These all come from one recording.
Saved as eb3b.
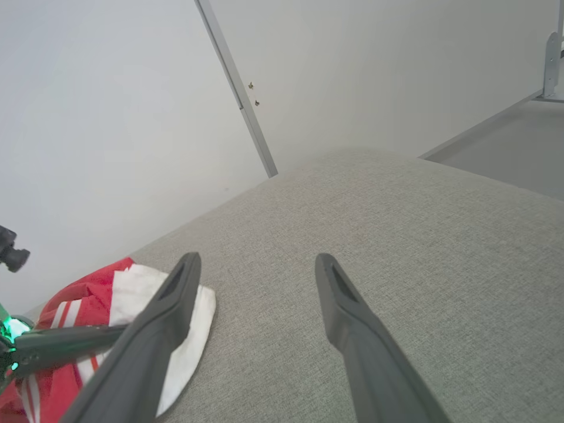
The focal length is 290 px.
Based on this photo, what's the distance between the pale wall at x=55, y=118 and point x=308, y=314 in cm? approximately 52.8cm
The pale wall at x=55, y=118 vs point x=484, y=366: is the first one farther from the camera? yes
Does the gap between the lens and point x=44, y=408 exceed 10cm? yes
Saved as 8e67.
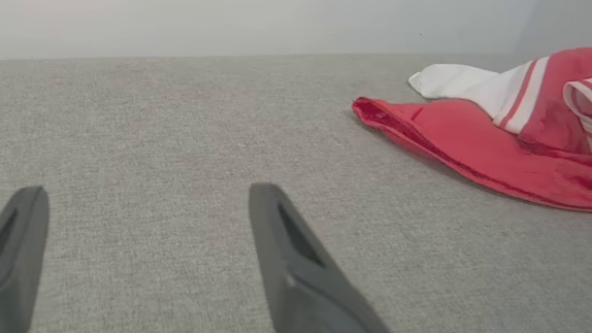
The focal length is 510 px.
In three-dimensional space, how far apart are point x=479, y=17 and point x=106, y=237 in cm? approximately 71.2cm
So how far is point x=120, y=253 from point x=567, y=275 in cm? approximately 20.9cm
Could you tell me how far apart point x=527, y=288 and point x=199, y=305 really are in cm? approximately 15.0cm
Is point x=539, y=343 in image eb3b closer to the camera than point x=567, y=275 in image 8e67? yes
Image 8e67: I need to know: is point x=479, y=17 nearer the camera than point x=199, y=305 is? no
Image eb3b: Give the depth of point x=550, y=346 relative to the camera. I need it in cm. approximately 17.3cm
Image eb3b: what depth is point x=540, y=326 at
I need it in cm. approximately 18.3cm
